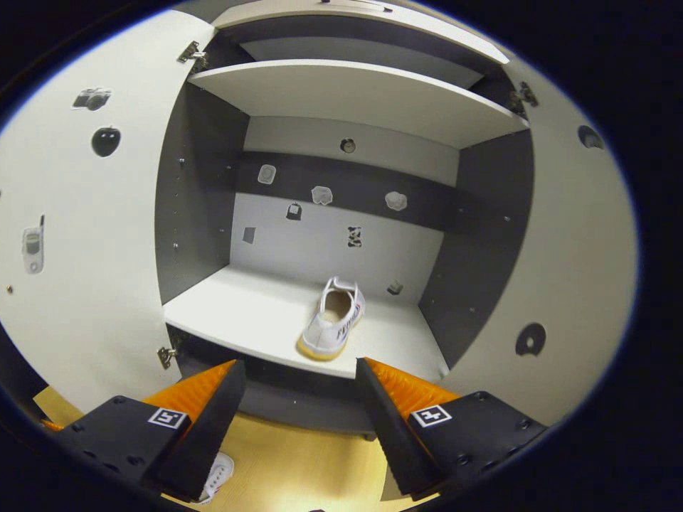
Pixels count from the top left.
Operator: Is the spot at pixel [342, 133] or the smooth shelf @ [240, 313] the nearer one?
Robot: smooth shelf @ [240, 313]
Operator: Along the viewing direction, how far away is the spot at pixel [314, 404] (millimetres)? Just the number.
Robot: 373
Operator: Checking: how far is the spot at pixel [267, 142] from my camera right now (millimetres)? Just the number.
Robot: 432
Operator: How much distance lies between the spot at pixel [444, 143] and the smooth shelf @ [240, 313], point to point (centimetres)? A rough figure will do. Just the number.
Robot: 57
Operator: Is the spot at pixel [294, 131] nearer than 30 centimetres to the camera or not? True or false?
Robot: False
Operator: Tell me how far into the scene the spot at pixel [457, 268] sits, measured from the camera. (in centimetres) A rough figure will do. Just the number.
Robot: 39
